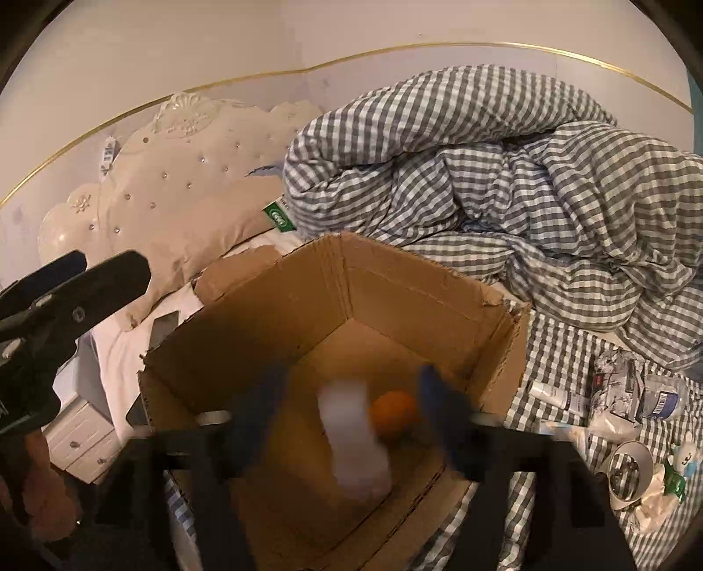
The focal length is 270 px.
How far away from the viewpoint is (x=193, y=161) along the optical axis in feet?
2.926

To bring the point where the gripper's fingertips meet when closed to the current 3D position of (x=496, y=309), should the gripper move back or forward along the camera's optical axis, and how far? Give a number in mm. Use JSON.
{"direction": "forward", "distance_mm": 95}

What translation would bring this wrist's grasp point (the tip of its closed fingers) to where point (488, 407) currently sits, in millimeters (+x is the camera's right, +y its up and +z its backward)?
(89, -37, -22)

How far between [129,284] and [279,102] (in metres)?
1.564

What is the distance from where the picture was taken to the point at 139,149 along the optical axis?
0.705 meters

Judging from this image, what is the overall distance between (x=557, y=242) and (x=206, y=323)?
0.481 meters

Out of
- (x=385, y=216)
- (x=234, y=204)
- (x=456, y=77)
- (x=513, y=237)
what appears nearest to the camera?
(x=456, y=77)

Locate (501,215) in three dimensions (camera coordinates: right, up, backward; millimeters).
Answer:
(239, 126, -371)

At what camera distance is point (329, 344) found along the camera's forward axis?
1.255ft

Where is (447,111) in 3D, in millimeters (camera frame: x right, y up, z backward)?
(130, 247, -288)

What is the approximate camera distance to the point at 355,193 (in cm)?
39.1

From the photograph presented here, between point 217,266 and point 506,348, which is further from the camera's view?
point 217,266

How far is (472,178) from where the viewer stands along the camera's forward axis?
37.4 cm

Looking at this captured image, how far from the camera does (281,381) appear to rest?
0.100 metres

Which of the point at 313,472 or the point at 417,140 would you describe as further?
the point at 417,140

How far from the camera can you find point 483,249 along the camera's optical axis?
1.293 feet

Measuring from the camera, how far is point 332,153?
0.366m

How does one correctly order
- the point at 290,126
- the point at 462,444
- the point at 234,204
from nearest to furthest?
1. the point at 462,444
2. the point at 234,204
3. the point at 290,126

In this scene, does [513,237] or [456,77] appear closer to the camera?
[456,77]

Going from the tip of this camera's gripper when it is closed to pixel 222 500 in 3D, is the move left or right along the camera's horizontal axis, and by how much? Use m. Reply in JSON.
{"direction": "left", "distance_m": 0.031}

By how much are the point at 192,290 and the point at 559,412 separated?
0.735m

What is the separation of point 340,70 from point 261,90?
1.470 feet

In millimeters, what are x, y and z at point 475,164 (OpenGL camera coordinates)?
(194, 204, -360)

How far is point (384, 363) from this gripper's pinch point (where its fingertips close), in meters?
0.230

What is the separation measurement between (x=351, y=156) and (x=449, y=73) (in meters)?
0.207

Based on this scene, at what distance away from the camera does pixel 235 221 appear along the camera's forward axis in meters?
0.677

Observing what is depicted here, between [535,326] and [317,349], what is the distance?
1.098ft
